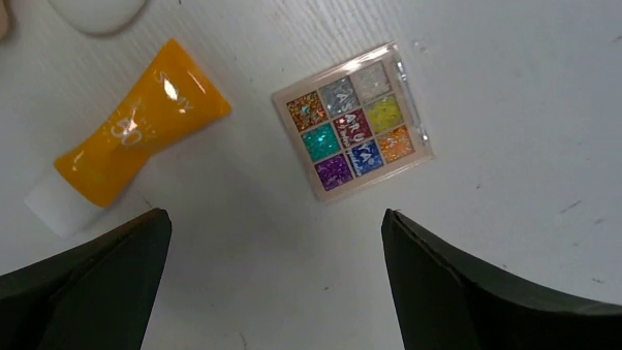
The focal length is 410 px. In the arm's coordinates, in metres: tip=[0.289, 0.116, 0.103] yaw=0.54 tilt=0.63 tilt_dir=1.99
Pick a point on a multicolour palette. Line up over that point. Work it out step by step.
Multicolour palette: at (355, 122)
Going straight down, the gripper lands at: (268, 163)
Gap right in the picture ≈ 0.049 m
Gap up in the picture ≈ 0.025 m
Picture right, in the arm's axes = (cos(yaw), sin(yaw)) = (cos(0.54), sin(0.54)) = (0.858, 0.514)
Picture up, in the arm's axes = (-sin(yaw), cos(yaw)) = (-0.514, 0.858)
Move = gap right × picture right + gap up × picture up = 0.049 × (0.858, 0.514) + 0.025 × (-0.514, 0.858) = (0.029, 0.047) m
Target = tip + move = (0.289, 0.116) + (0.029, 0.047) = (0.318, 0.163) m
Length of the move = √(0.029² + 0.047²) = 0.055 m
Lined up before the move (within 0.02 m)? 0.055 ≥ 0.02, so no
